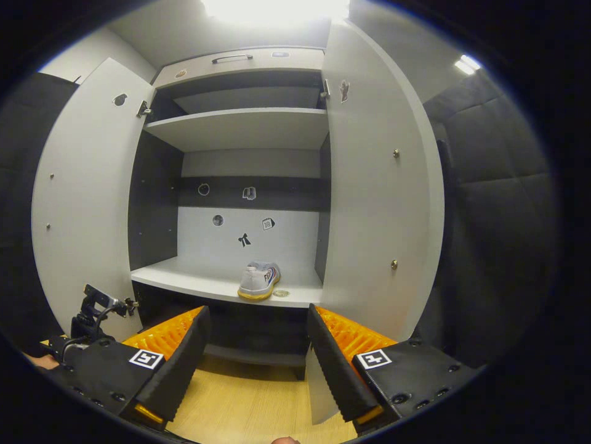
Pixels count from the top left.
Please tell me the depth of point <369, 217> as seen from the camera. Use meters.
0.199m.
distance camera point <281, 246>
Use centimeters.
63.3cm.
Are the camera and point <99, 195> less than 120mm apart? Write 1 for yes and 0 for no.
0
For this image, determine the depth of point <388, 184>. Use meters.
0.158m.
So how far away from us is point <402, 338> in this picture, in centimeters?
10.0cm.
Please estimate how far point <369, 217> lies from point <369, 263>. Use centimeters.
5.4cm.
